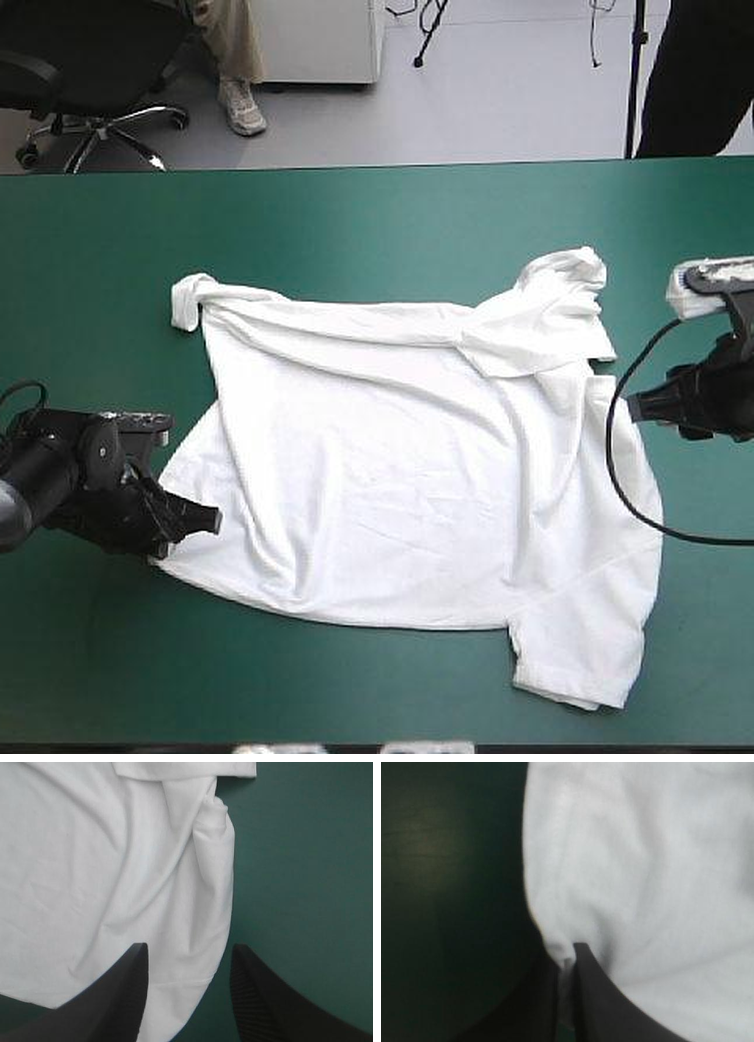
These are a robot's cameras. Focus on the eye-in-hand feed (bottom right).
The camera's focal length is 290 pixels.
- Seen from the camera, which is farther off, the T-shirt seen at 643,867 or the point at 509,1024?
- The T-shirt seen at 643,867.
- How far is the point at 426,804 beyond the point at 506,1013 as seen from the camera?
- 2.4 centimeters farther.
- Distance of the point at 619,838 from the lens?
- Roughly 10.7 centimeters.
